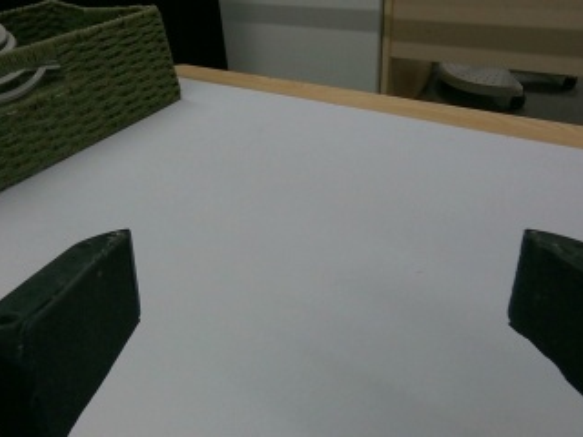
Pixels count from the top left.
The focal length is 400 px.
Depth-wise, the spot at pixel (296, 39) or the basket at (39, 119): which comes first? The basket at (39, 119)
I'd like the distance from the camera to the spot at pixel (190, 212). 350 millimeters
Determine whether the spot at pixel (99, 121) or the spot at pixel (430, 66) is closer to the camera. The spot at pixel (99, 121)
